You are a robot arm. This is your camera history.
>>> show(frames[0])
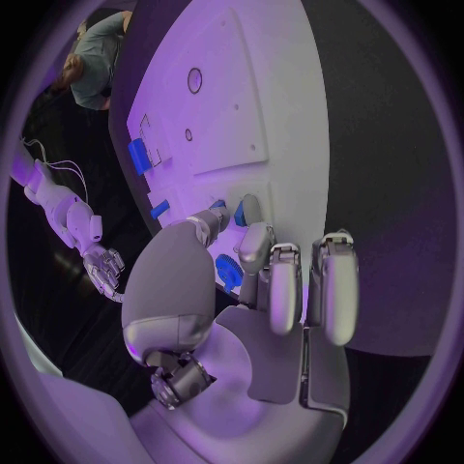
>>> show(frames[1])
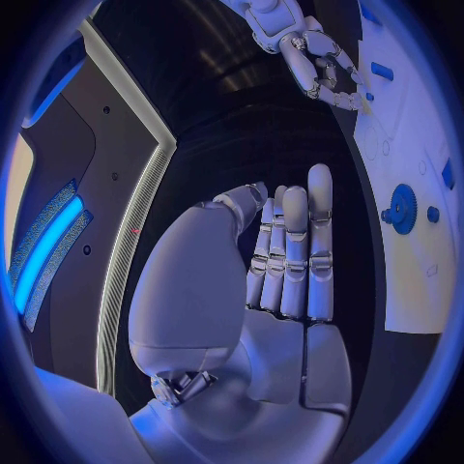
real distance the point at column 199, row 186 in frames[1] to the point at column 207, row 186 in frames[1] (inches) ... 3.3
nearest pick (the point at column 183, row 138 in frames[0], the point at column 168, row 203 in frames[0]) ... point at column 183, row 138 in frames[0]
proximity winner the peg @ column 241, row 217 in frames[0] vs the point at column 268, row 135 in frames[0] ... point at column 268, row 135 in frames[0]
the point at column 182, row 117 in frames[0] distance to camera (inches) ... 5.1
